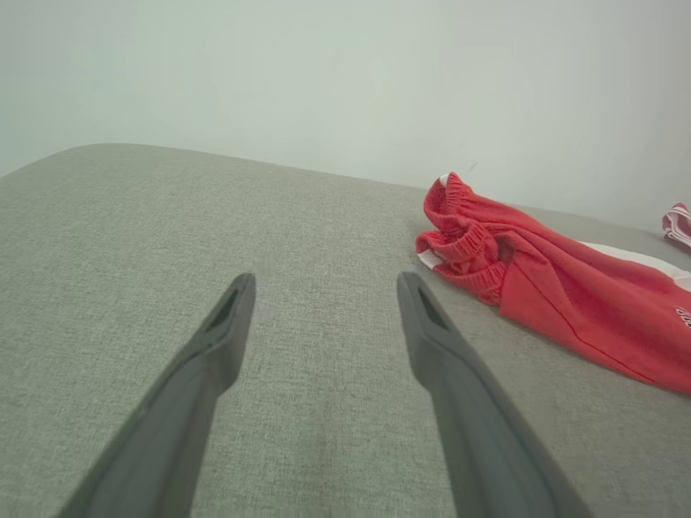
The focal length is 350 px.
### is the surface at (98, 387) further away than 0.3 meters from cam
nope

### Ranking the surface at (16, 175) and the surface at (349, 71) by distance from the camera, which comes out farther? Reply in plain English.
The surface at (349, 71) is farther.

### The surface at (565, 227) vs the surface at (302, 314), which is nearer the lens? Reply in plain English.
The surface at (302, 314) is in front.

